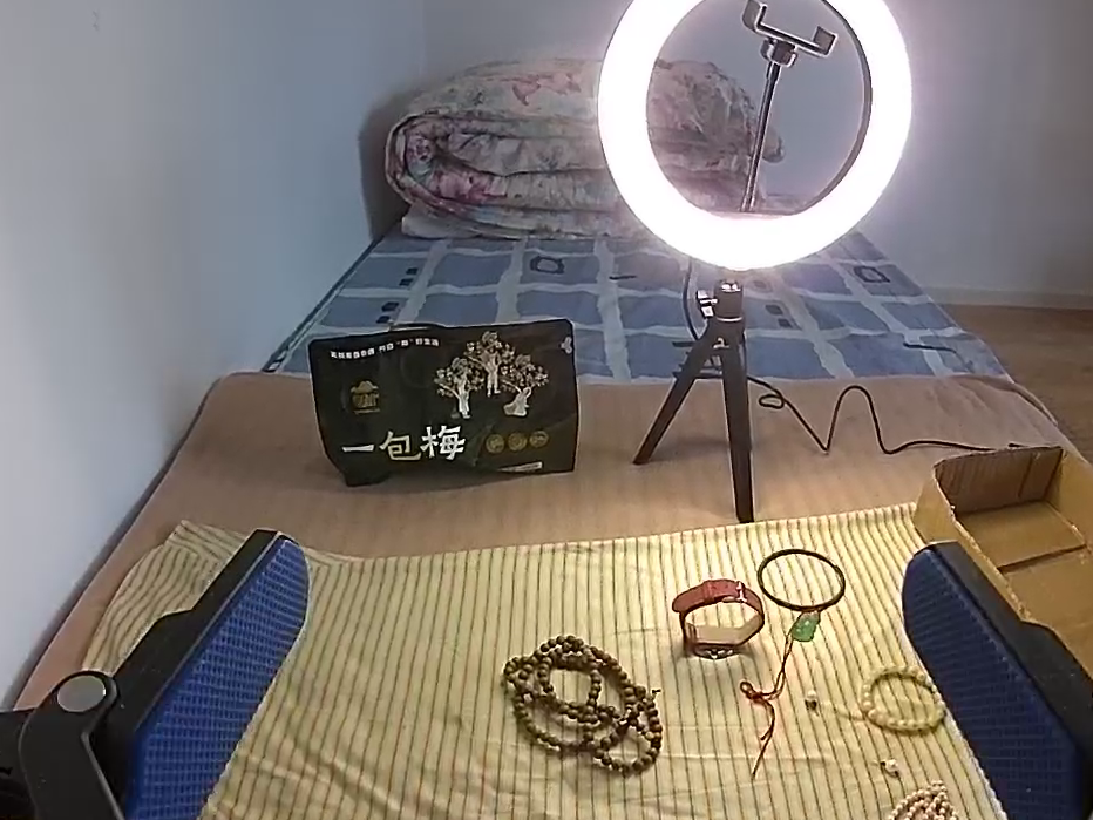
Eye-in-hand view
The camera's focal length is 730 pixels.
Which half of the photo, left or right, would you crop off to get rid of the tripod at (x=735, y=379)?
right
Which way should the camera pan to push the red-strap watch at (x=719, y=618) out of the frame as quickly as possible: right or left?
left
